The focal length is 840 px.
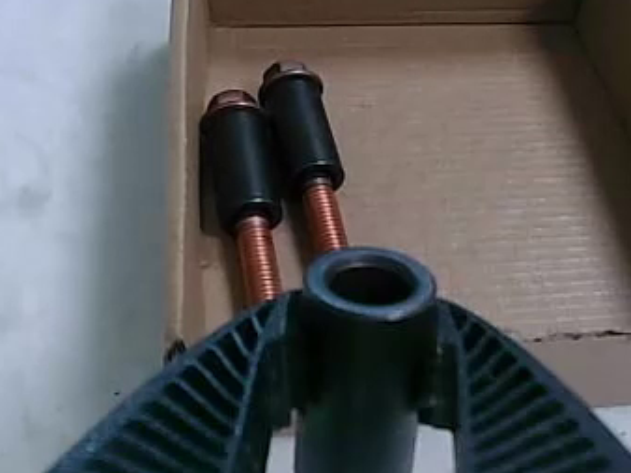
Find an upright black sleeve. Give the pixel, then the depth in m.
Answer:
(364, 380), 0.126 m

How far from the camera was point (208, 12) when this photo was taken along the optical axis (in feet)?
0.941

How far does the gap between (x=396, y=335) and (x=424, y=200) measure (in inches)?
5.47

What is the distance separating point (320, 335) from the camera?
12.6cm

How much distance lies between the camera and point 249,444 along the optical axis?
0.358ft

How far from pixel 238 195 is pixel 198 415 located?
13.8cm

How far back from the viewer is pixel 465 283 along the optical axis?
0.241 metres

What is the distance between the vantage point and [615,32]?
0.912 ft

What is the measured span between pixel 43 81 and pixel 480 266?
0.154 metres

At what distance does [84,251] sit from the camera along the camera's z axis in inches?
9.73

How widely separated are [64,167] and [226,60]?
64mm

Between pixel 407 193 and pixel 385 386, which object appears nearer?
pixel 385 386

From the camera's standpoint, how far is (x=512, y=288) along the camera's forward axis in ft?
0.789

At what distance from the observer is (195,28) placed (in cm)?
25.5

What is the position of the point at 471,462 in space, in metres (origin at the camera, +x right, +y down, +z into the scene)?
(0.018, 0.025, 0.095)

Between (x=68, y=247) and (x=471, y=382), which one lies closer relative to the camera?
(x=471, y=382)

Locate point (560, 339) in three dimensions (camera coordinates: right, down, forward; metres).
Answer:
(0.054, 0.023, 0.183)

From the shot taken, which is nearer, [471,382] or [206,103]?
[471,382]
